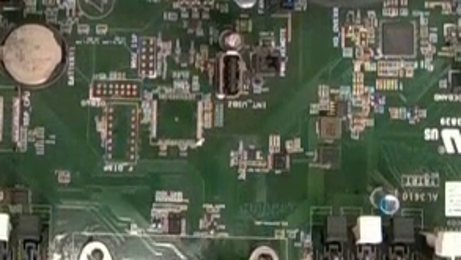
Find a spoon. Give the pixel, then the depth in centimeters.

There isn't a spoon in this view.

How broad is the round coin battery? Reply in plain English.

2.0 centimeters

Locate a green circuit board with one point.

(165,122)

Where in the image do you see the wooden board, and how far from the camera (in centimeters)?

I can't answer that: there isn't a wooden board in the photo.

